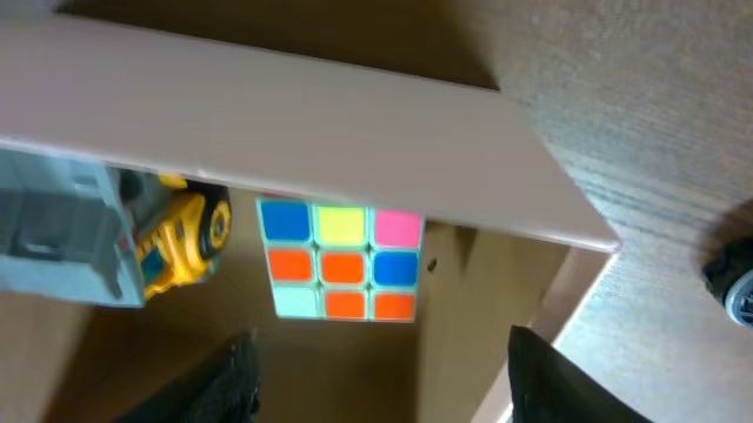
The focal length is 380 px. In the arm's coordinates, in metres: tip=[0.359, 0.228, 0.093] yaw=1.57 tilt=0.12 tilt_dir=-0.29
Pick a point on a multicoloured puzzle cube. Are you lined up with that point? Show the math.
Multicoloured puzzle cube: at (344, 250)
Spot straight below the gripper: (377, 245)
Error right in the picture ≈ -0.012 m
Error up in the picture ≈ -0.003 m
Picture right, in the arm's axes = (cos(yaw), sin(yaw)) = (cos(1.57), sin(1.57)) = (0.001, 1.000)
Picture up, in the arm's axes = (-sin(yaw), cos(yaw)) = (-1.000, 0.001)
Move = error right · picture right + error up · picture up = -0.012 · (0.001, 1.000) + (-0.003) · (-1.000, 0.001) = (0.003, -0.012) m
Target = tip + move = (0.359, 0.228) + (0.003, -0.012) = (0.362, 0.216) m
Distance to move = √(0.003² + (-0.012)²) = 0.012 m
Lined up (within 0.02 m)? 0.012 < 0.02, so yes
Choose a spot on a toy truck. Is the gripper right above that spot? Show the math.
Toy truck: at (113, 233)
Spot straight below the gripper: (377, 245)
Error right in the picture ≈ -0.083 m
Error up in the picture ≈ 0.011 m
Picture right, in the arm's axes = (cos(yaw), sin(yaw)) = (cos(1.57), sin(1.57)) = (0.001, 1.000)
Picture up, in the arm's axes = (-sin(yaw), cos(yaw)) = (-1.000, 0.001)
Move = error right · picture right + error up · picture up = -0.083 · (0.001, 1.000) + 0.011 · (-1.000, 0.001) = (-0.011, -0.083) m
Target = tip + move = (0.359, 0.228) + (-0.011, -0.083) = (0.348, 0.145) m
Distance to move = √((-0.011)² + (-0.083)²) = 0.084 m
Lined up (within 0.02 m)? 0.084 ≥ 0.02, so no
